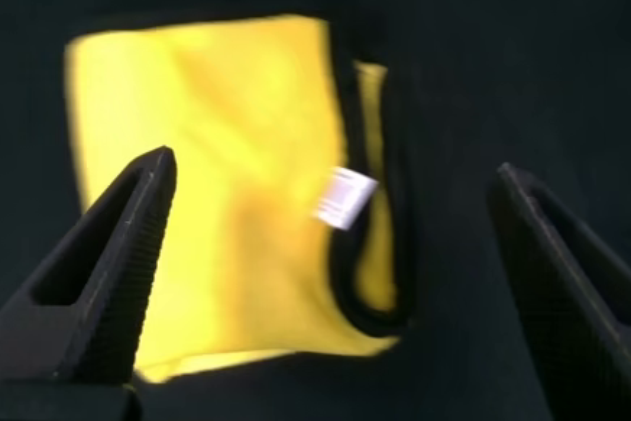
Let me know whether the small white tag exceeds 0.04 m in width.
Answer:
no
What's the camera depth reading for the yellow cloth in metres? Roughly is fine.
Answer:
0.21
Find the depth of the small white tag. (in metres) Roughly is fine.
Answer:
0.20
